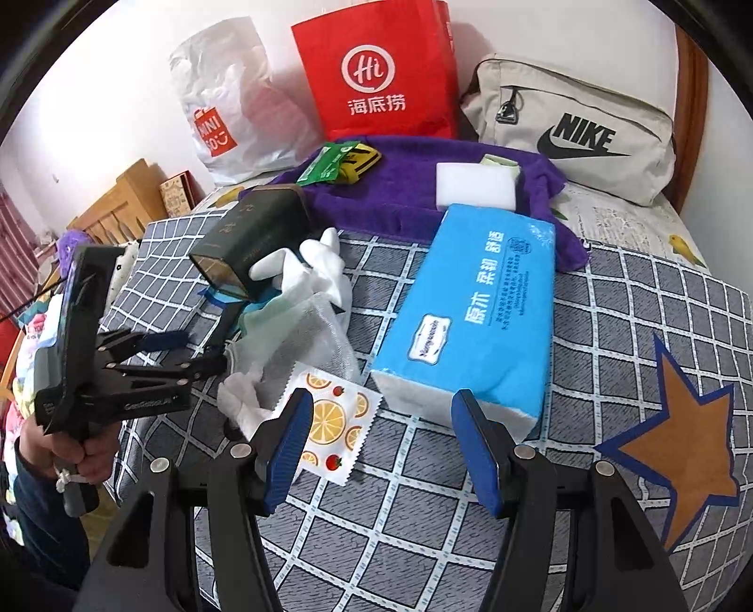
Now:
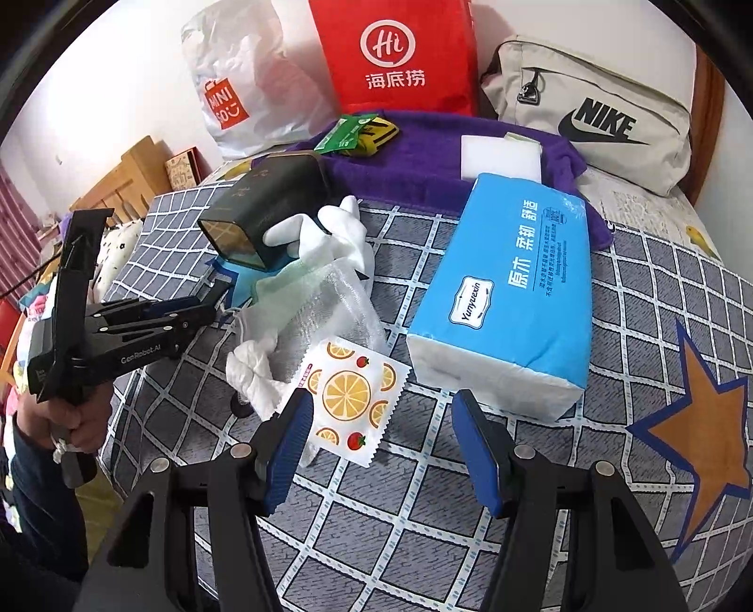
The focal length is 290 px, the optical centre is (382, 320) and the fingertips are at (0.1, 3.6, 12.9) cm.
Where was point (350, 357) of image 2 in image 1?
[327, 386]
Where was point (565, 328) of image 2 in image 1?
[521, 360]
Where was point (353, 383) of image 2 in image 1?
[329, 411]
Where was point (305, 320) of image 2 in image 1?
[287, 352]
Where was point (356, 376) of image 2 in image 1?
[332, 404]
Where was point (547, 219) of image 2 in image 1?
[511, 250]
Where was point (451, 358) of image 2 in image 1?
[413, 390]
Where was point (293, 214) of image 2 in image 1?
[277, 248]
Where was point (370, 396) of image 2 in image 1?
[345, 422]
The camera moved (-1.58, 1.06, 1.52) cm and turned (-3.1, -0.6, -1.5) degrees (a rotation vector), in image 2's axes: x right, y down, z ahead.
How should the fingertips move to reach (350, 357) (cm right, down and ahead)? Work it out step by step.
Same point in image 1: (327, 386)
Lens distortion: too large to triangulate
Depth by eye ≈ 17.2 cm
Right of the camera = (x - centre x) * depth / focal length = (350 - 382) * 17.2 / 290 = -1.9 cm
Down from the camera = (y - centre y) * depth / focal length = (357 - 320) * 17.2 / 290 = 2.2 cm
Offset = (right, down, depth) - fingertips = (-1.9, 2.2, 17.2) - (0.1, 3.6, 12.9) = (-2.0, -1.4, 4.3) cm
Between the fingers? no
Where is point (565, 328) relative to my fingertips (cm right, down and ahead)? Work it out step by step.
Same point in image 1: (521, 360)
Lens distortion: too large to triangulate
Depth by eye ≈ 11.3 cm
Right of the camera ≈ 8.3 cm
Down from the camera ≈ 0.4 cm
Offset = (right, down, depth) - fingertips = (8.3, 0.4, 11.3) - (0.1, 3.6, 12.9) = (8.2, -3.2, -1.6) cm
Between the fingers? no
